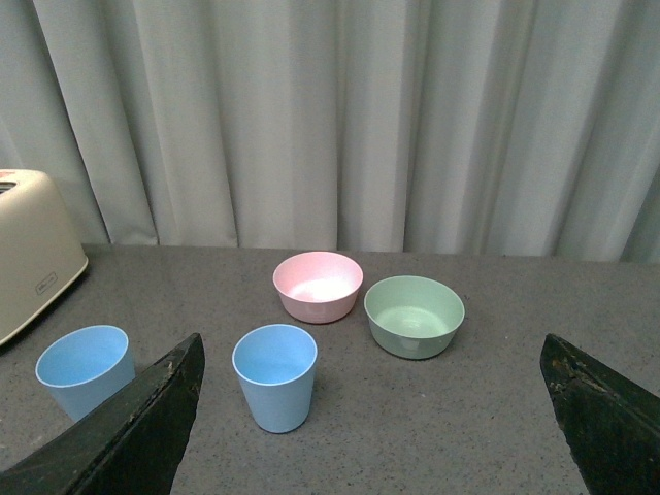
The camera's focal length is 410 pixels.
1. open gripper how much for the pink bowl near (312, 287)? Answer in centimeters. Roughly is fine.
My estimate is 11 cm.
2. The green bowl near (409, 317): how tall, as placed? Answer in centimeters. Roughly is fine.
It stands 5 cm high.
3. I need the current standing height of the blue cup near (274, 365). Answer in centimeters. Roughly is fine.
Its top is 8 cm up.
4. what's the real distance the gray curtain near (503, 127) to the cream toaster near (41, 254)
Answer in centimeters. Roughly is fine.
Roughly 69 cm.
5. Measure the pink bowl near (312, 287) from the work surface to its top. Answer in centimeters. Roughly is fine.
It stands 5 cm high.
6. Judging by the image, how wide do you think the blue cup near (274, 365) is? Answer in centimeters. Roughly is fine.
Roughly 7 cm.
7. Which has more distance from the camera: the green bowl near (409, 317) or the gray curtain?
Looks like the gray curtain.
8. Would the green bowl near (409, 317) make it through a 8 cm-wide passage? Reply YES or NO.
NO
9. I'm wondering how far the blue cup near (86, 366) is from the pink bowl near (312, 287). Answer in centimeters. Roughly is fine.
roughly 30 cm
